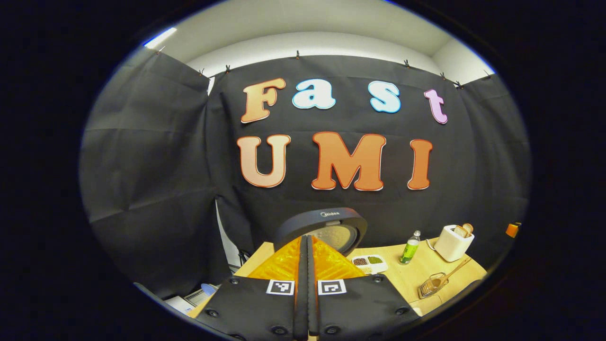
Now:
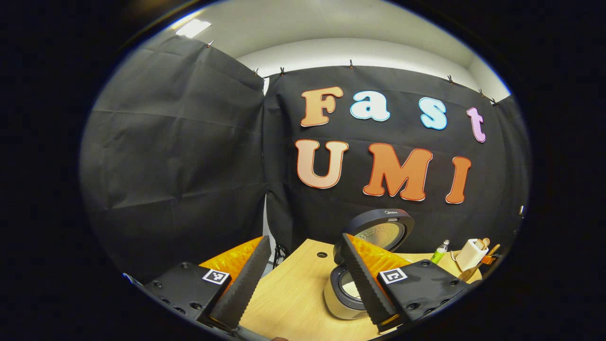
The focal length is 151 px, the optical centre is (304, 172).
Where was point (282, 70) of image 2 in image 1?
[227, 68]
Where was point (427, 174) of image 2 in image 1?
[382, 160]
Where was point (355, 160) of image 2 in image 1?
[300, 153]
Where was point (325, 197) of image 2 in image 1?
[274, 196]
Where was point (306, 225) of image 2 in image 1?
[261, 227]
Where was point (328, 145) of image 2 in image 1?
[270, 139]
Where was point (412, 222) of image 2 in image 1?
[362, 222]
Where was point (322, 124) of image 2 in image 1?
[263, 118]
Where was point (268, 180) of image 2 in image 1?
[215, 183]
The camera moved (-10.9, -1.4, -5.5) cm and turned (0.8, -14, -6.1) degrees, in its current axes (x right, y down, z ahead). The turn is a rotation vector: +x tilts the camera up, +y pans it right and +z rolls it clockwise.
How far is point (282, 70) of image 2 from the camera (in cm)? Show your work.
Same point in image 1: (227, 68)
Lens distortion: too large to triangulate
Estimated depth: about 97.3 cm
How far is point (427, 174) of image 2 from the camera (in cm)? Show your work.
Same point in image 1: (382, 160)
Lens distortion: too large to triangulate
Estimated depth: about 60.5 cm
